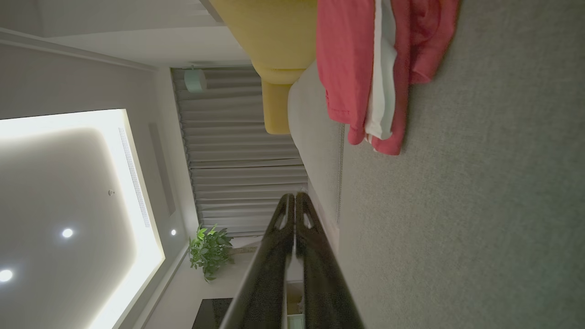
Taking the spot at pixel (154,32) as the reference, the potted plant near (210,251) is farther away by 1814 millimeters.
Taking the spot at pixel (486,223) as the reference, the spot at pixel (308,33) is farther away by 517 millimeters.
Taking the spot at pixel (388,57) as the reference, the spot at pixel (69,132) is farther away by 1849 millimeters.
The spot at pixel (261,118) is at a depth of 3690 millimeters.
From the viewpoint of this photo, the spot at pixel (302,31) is 626 millimeters away.
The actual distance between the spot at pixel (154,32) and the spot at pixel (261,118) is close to 2150 millimeters.
